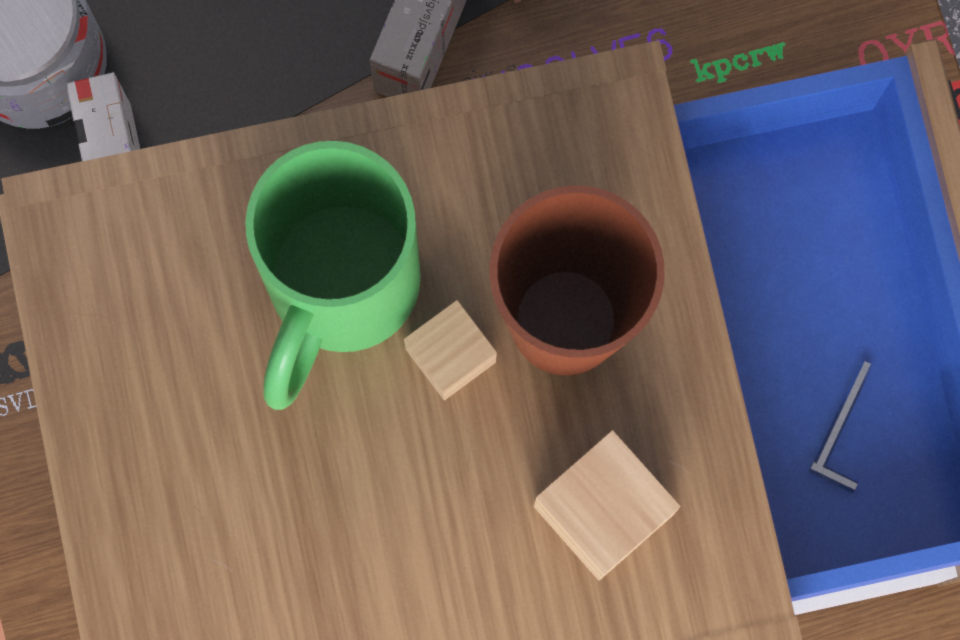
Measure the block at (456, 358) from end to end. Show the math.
Physical size ≈ 3.0 cm
Endpoints: (429, 321), (472, 379)
Size in pixels = sqrt((472 - 429)^2 + (379 - 321)^2) = 72 px
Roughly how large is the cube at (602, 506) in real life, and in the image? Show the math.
Physical size ≈ 4.5 cm
Endpoints: (564, 541), (646, 468)
Size in pixels = sqrt((646 - 564)^2 + (541 - 468)^2) = 110 px
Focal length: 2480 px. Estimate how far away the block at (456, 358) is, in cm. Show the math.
Distance = focal length * physical size / size in pixels = 2480 * 3.0 / 72 = 103.3 cm
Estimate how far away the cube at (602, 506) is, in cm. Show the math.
Distance = focal length * physical size / size in pixels = 2480 * 4.5 / 110 = 101.5 cm
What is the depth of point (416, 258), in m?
0.996
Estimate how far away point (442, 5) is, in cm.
139.9
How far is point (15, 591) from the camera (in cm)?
141.4
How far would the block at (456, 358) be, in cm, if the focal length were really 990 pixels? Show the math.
Distance = focal length * physical size / size in pixels = 990 * 3.0 / 72 = 41.2 cm
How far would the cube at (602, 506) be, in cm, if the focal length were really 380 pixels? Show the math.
Distance = focal length * physical size / size in pixels = 380 * 4.5 / 110 = 15.5 cm
